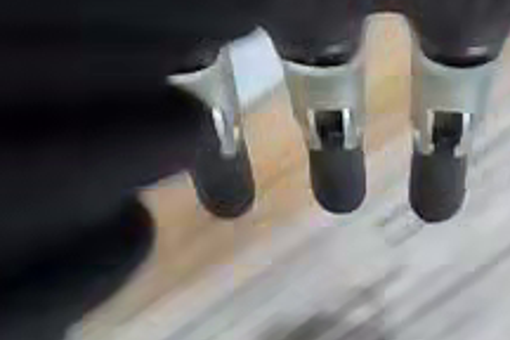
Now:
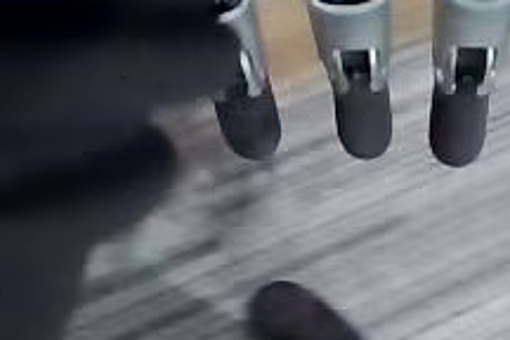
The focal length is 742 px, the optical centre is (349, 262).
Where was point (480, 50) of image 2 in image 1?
moved
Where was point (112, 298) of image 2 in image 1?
[308, 336]
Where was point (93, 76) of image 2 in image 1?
on the gripper
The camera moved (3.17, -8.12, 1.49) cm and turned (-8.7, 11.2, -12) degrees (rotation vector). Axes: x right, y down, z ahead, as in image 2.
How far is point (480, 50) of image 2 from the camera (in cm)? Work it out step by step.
Same point in image 1: it moved, so can't triangulate
Estimated depth ≈ 17.9 cm
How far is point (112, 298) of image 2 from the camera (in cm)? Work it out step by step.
Same point in image 1: (308, 336)
Lens distortion: small
With the camera's turn undone = (308, 336) rotated by (8.7, -11.2, 12) degrees = (157, 198)
Parallax in y = 198 − 298 = -100 px
Pixels from centre = 198 − 262 = -64 px
Depth = (focal length × move down − pixels from centre × move ahead) ÷ parallax = (742 × (-8.12) − (-64) × 1.49) ÷ (-100) = (-6025.04 − (-95.36)) ÷ (-100) = -5929.68 ÷ (-100) = 59.3 cm
